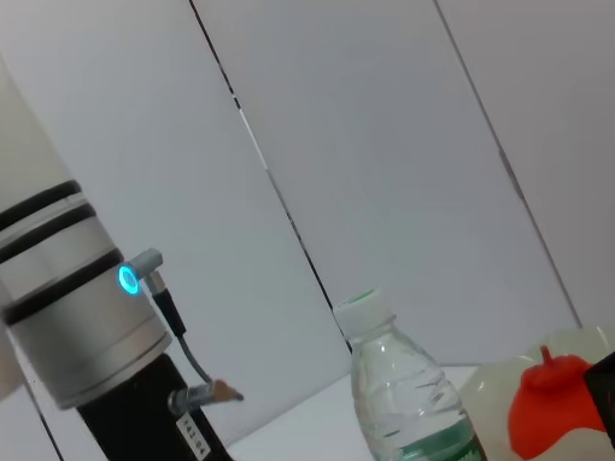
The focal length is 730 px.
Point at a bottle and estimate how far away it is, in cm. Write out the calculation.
Location: (421, 442)
Endpoints: (367, 443), (461, 402)
Span in pixels = √((461 − 367)² + (443 − 402)²) = 103 px
Physical span ≈ 5.8 cm
Distance = focal length × physical span / span in pixels = 730 × 5.8 / 103 = 41.1 cm
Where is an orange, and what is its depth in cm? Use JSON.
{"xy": [554, 406], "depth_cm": 48.4}
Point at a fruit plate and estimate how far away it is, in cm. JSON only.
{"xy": [499, 442], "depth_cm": 52.6}
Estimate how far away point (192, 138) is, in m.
0.974
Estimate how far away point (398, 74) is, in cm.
72.3
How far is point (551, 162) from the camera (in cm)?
61.0
